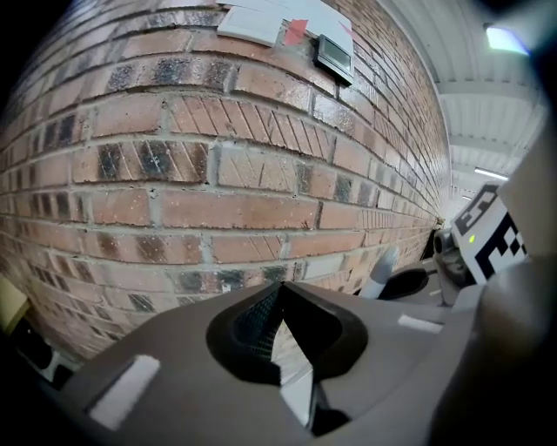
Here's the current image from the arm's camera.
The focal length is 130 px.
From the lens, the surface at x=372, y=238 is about 35.3 cm away.
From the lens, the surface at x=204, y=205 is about 15.5 cm away.
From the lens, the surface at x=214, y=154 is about 14.1 cm away.
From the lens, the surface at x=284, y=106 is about 15.0 cm away.
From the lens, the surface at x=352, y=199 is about 25.8 cm away.
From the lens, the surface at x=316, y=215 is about 23.2 cm away.
